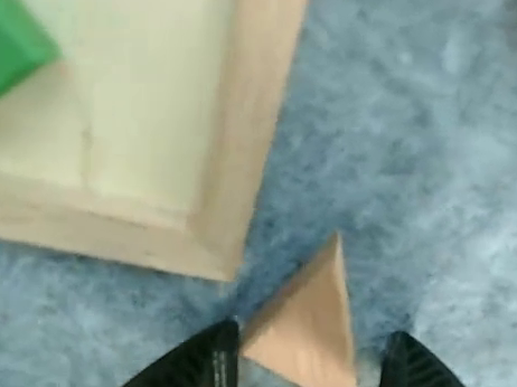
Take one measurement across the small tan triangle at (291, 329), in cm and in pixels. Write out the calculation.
Physical span ≈ 2.3 cm
Opposite edges: (242, 335), (350, 323)
Span in the image = √((350 − 242)² + (335 − 323)²) = 109 px
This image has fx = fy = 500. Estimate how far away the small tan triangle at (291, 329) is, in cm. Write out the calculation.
Distance from the camera = focal length × physical span ÷ span in the image = 500 × 2.3 ÷ 109 = 10.6 cm
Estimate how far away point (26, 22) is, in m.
0.073
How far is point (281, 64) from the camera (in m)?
0.074
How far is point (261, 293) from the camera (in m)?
0.108
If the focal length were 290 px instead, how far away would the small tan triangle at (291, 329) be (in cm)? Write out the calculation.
Distance from the camera = focal length × physical span ÷ span in the image = 290 × 2.3 ÷ 109 = 6.1 cm
